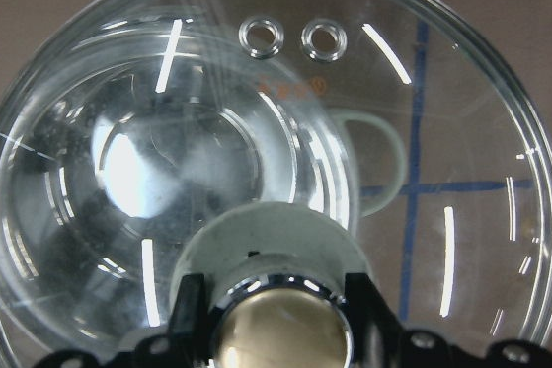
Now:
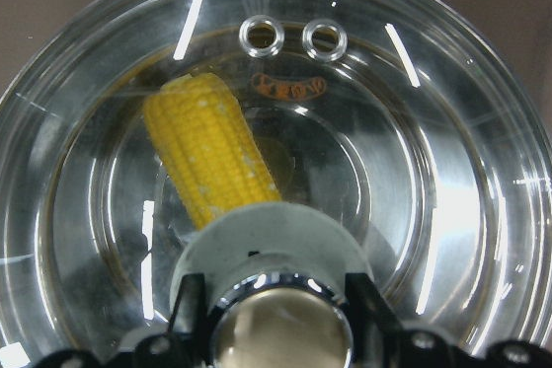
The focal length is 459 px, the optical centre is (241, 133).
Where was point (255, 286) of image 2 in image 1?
moved
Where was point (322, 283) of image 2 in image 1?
moved
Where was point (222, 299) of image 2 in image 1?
moved
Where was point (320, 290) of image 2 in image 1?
moved
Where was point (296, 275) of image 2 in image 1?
moved
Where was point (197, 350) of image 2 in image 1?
on the gripper
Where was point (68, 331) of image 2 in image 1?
out of view
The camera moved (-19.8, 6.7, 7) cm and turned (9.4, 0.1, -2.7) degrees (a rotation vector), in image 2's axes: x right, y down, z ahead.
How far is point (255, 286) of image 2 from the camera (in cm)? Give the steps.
Match in image 1: it moved, so can't triangulate
Estimated depth ≈ 13.3 cm
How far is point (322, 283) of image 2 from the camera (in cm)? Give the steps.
Match in image 1: it moved, so can't triangulate
Estimated depth ≈ 13.5 cm
